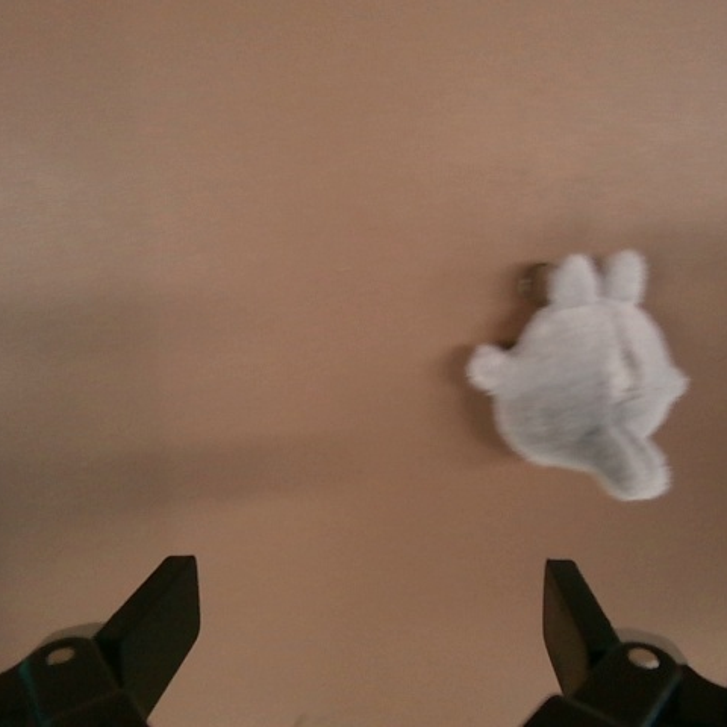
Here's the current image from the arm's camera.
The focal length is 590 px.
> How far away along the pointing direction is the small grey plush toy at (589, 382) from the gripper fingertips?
~12.4 centimeters
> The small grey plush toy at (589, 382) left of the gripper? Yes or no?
no
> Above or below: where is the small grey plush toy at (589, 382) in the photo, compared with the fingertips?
above
